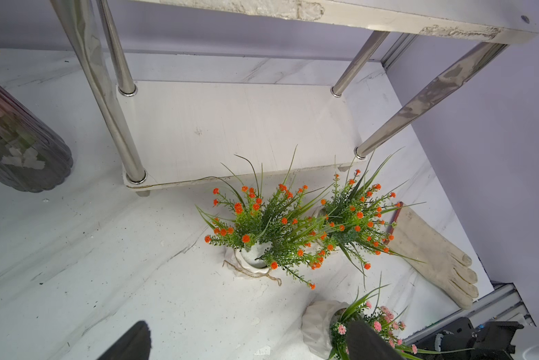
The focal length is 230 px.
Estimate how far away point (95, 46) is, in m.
0.172
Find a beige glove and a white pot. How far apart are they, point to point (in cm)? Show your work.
Beige glove: pixel (418, 241), depth ≈ 56.1 cm
White pot: pixel (319, 313), depth ≈ 39.1 cm
Difference in the image plane ≈ 30.1 cm
Depth difference = 56.1 - 39.1 = 17.0 cm
Straight-line distance = sqrt(difference in the image plane^2 + depth difference^2) = sqrt(30.1^2 + 17.0^2) = 34.6 cm
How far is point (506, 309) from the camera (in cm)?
57.9
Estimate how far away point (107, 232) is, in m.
0.392
